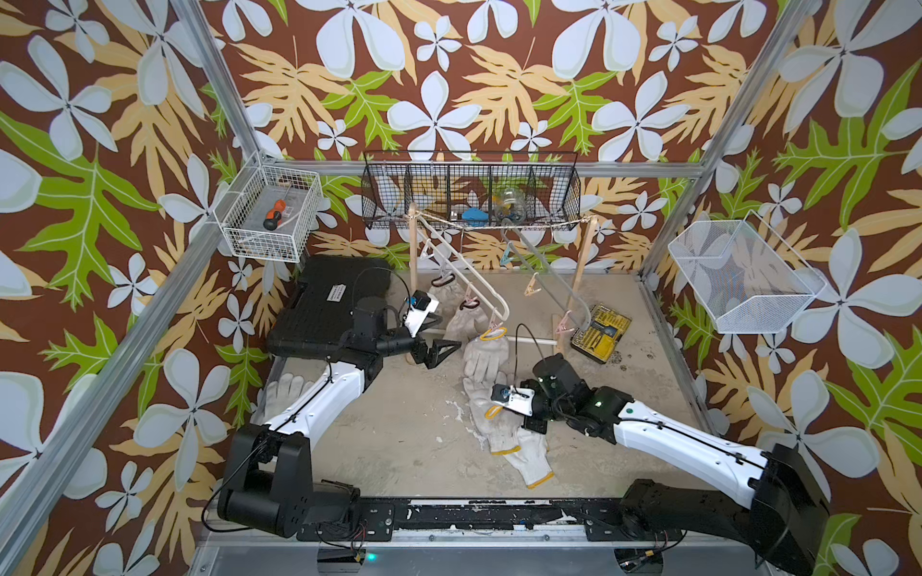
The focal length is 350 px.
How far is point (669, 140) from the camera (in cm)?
91.3
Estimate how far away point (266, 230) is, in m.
0.805
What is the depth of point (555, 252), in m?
1.203
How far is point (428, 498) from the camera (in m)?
0.801
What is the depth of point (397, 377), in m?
0.989
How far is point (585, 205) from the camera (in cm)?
106.2
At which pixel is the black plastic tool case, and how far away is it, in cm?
(324, 302), 105.5 cm
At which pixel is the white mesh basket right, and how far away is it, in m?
(729, 265), 0.887 m
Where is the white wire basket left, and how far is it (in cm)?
(270, 211), 81.7 cm
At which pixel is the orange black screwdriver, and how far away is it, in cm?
(274, 217), 81.2 cm
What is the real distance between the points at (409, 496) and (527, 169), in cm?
85.9
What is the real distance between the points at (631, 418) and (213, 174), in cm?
97.1
